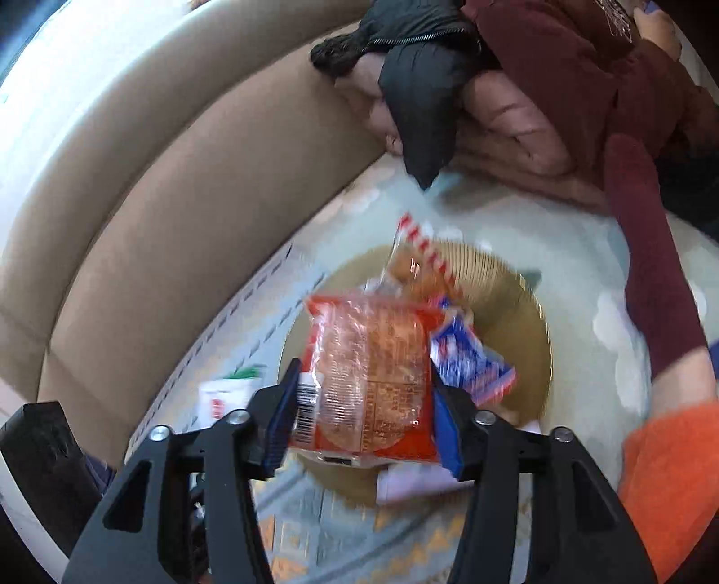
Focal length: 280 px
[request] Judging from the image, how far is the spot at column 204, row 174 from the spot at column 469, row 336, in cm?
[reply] That's roughly 52.4 cm.
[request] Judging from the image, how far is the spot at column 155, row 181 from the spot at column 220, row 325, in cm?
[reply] That's roughly 32.6 cm.
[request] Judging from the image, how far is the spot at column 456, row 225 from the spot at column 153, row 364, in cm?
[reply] That's roughly 68.7 cm.
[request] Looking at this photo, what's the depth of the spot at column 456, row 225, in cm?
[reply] Around 40.0 cm.
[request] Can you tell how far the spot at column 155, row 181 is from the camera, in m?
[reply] Somewhere near 0.398 m.
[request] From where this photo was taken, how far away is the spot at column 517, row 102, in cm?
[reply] The depth is 23.5 cm.
